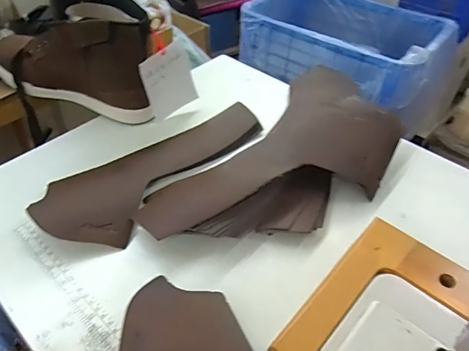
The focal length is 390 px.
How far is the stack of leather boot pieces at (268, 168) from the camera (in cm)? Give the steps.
Endpoints: (159, 239), (356, 84)
True size ~ 30.2 cm
Size in the image = sqrt((356 - 159)**2 + (239 - 84)**2) = 251 px
Distance from the camera = focal length * true size / size in the image = 390 * 30.2 / 251 = 46.9 cm
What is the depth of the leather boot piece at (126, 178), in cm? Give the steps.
Endpoints: (38, 226), (261, 129)
True size ~ 31.5 cm
Size in the image = sqrt((261 - 38)**2 + (226 - 129)**2) = 243 px
Distance from the camera = focal length * true size / size in the image = 390 * 31.5 / 243 = 50.6 cm
